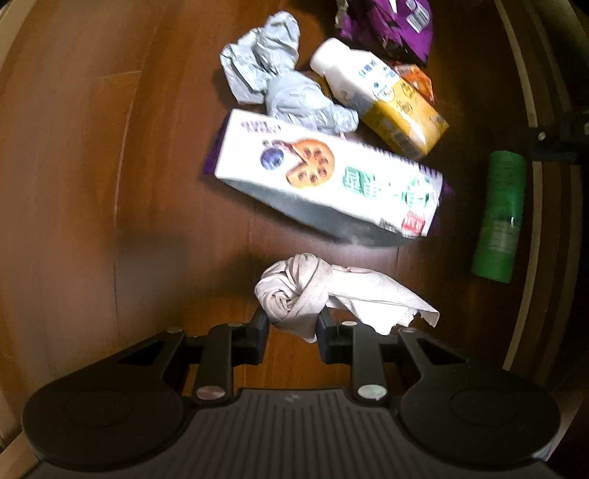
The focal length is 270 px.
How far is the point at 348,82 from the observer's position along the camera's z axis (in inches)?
7.86

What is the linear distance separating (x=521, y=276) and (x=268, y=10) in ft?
1.579

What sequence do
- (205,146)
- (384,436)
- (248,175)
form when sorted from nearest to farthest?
(384,436) < (248,175) < (205,146)

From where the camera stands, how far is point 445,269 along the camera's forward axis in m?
0.284

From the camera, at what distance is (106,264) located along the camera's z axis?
24.8 cm

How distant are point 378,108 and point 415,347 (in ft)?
0.645

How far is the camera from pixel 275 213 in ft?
0.853

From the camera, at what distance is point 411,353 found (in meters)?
0.074

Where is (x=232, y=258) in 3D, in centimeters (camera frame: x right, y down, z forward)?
(-5.7, 1.4, 26.3)

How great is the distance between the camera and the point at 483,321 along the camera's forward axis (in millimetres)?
295

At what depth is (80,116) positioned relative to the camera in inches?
8.56

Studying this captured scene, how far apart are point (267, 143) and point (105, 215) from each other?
191 mm

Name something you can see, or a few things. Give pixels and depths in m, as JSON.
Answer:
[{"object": "crumpled white tissue", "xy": [294, 290], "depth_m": 0.133}, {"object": "green tube", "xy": [498, 217], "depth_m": 0.242}, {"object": "white snack box", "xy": [324, 177], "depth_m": 0.191}]

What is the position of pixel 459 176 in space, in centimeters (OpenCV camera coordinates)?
(19.8, -7.9, 27.4)

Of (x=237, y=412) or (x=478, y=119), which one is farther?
(x=478, y=119)

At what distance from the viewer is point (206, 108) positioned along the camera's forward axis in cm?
23.8

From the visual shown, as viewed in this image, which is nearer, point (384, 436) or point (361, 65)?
point (384, 436)

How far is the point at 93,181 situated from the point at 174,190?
100 mm
